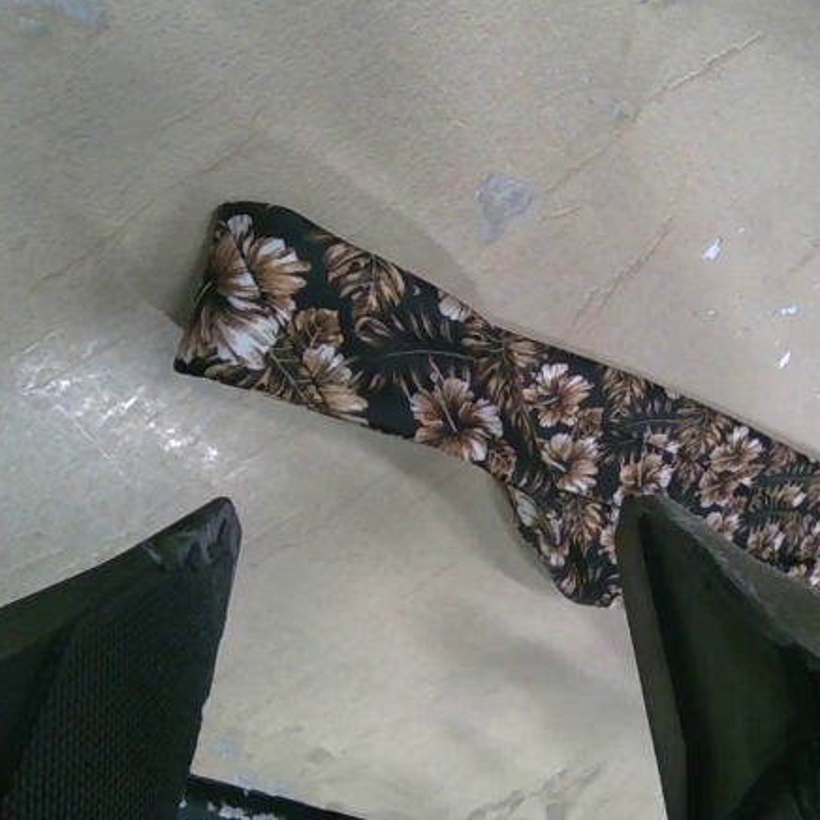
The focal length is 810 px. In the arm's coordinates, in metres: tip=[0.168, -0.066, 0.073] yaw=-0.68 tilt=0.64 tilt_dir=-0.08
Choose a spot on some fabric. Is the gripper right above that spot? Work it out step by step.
Fabric: at (322, 330)
Spot straight below the gripper: (324, 383)
Offset right in the image ≈ 0.001 m
Offset up in the image ≈ 0.013 m
Image right, in the arm's axes = (cos(yaw), sin(yaw)) = (cos(-0.68), sin(-0.68)) = (0.778, -0.629)
Image up, in the arm's axes = (-sin(yaw), cos(yaw)) = (0.629, 0.778)
Move = offset right × image right + offset up × image up = 0.001 × (0.778, -0.629) + 0.013 × (0.629, 0.778) = (0.009, 0.009) m
Goal = tip + move = (0.168, -0.066) + (0.009, 0.009) = (0.177, -0.057) m
Distance to move = √(0.009² + 0.009²) = 0.013 m
Lined up (within 0.02 m)? 0.013 < 0.02, so yes
